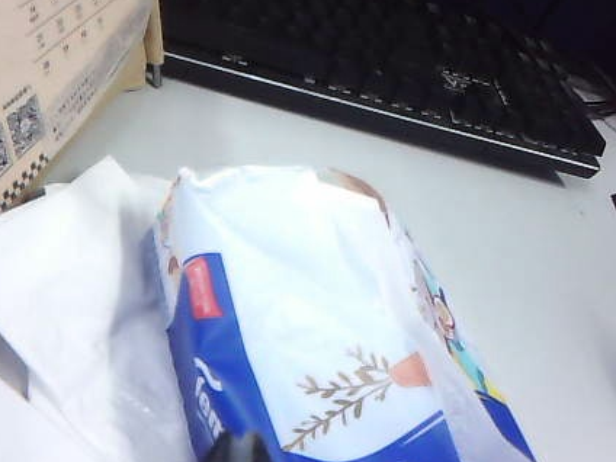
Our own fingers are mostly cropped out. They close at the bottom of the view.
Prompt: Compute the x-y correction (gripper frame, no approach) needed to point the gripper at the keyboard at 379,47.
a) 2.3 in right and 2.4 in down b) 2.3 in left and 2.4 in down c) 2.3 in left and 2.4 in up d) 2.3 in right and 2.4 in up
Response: a) 2.3 in right and 2.4 in down

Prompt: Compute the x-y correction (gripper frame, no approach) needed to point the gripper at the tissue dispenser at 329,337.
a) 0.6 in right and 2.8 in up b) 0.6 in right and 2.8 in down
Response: b) 0.6 in right and 2.8 in down

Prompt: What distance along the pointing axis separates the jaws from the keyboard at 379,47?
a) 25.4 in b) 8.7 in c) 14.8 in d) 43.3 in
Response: c) 14.8 in

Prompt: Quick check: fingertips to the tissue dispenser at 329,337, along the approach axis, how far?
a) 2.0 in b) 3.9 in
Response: b) 3.9 in

